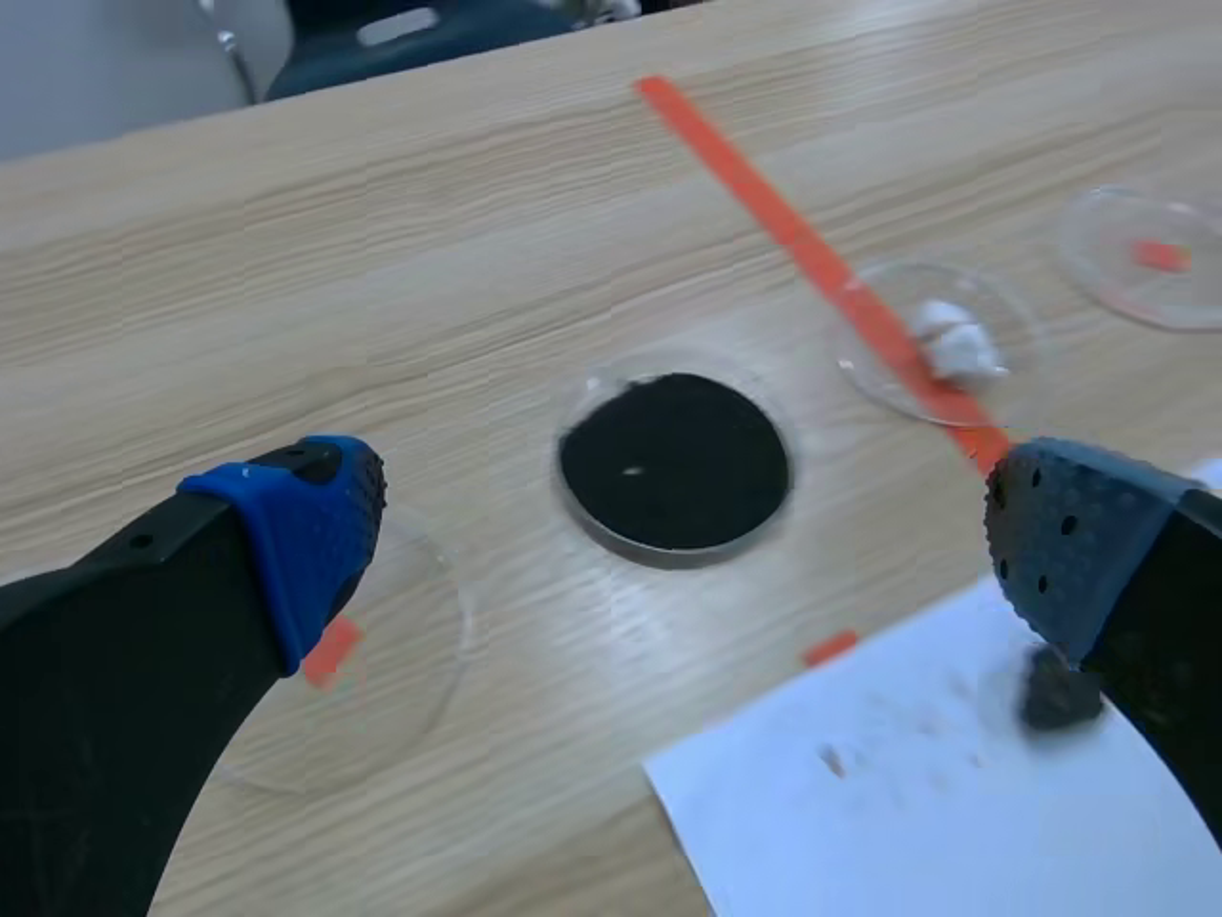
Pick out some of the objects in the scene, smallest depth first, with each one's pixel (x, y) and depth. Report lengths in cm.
1. black clump: [1058, 698], 21.6 cm
2. white paper sheet: [896, 774], 21.8 cm
3. small red tape piece: [342, 635], 23.7 cm
4. small red tape piece: [831, 648], 23.9 cm
5. clear petri dish: [411, 610], 24.2 cm
6. black clump: [680, 461], 27.5 cm
7. clear petri dish: [592, 388], 29.6 cm
8. white crumpled tissue: [959, 350], 29.7 cm
9. clear petri dish: [1012, 400], 29.9 cm
10. red tape strip: [825, 270], 33.9 cm
11. small red tape piece: [1150, 253], 35.2 cm
12. clear petri dish: [1098, 234], 35.9 cm

